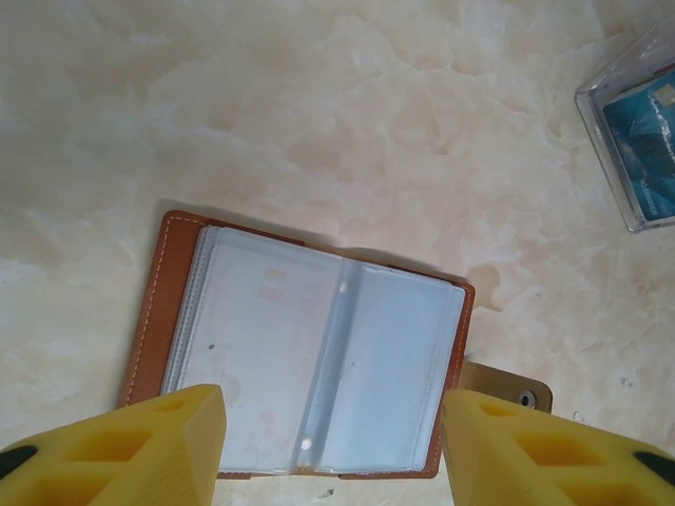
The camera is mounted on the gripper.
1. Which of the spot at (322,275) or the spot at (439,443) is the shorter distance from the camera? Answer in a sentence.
Out of the spot at (322,275) and the spot at (439,443), closest to the camera is the spot at (322,275).
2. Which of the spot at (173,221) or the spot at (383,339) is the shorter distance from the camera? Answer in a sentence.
Out of the spot at (173,221) and the spot at (383,339), closest to the camera is the spot at (173,221).
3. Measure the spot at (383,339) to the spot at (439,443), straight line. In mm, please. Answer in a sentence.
The estimated distance from the spot at (439,443) to the spot at (383,339) is 71 millimeters.
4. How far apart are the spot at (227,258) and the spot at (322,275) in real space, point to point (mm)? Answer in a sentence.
The Euclidean distance from the spot at (227,258) to the spot at (322,275) measures 41 millimeters.
